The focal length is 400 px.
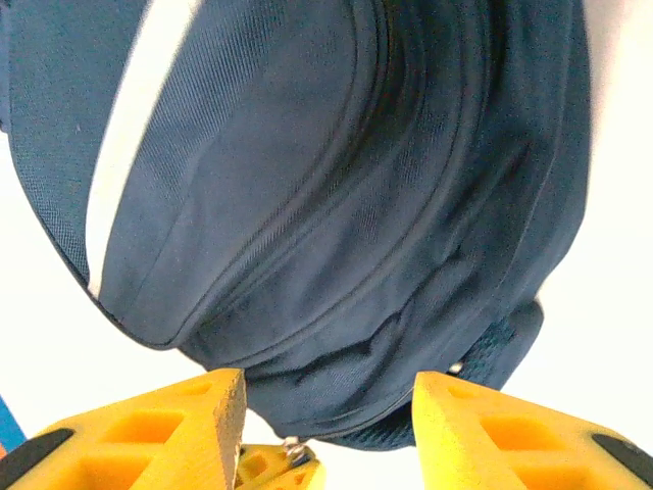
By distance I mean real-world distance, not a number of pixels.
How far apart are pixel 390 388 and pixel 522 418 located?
0.109m

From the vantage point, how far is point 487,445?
6.1 cm

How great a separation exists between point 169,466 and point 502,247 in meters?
0.136

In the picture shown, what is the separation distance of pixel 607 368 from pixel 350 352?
0.116 metres

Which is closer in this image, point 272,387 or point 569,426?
point 569,426

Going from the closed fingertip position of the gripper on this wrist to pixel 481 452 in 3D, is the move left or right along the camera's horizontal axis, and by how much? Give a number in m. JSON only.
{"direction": "right", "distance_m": 0.022}

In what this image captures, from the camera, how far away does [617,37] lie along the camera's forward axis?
13.6 cm

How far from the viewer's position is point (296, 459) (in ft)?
0.653

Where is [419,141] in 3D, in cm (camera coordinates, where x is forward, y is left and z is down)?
(13.5, -3.2, -3.5)

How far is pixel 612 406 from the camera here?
18.3cm

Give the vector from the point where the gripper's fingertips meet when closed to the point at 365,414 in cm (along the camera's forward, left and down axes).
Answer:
(8.7, -1.7, 4.3)

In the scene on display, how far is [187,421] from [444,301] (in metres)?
0.119

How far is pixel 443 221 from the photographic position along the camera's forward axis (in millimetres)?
151

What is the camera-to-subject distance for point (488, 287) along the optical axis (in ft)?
0.512

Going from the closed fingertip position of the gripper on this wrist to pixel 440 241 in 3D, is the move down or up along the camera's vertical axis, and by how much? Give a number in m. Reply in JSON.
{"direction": "up", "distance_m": 0.035}

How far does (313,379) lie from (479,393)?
0.358 feet

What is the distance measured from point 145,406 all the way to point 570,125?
0.156m

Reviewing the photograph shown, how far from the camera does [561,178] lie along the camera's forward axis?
0.148 m

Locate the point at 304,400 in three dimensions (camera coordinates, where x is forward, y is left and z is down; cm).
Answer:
(18.1, 0.9, 7.0)

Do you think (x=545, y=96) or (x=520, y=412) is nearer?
(x=520, y=412)

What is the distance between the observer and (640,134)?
0.142 m

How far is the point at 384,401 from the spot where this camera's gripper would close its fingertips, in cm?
9.3

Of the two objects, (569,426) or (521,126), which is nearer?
(569,426)

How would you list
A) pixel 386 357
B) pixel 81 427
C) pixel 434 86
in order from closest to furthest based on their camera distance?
1. pixel 81 427
2. pixel 434 86
3. pixel 386 357

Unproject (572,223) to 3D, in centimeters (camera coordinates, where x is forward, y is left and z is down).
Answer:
(15.7, -9.8, -0.9)

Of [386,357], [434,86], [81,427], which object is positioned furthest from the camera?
[386,357]

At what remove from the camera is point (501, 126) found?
0.142 metres
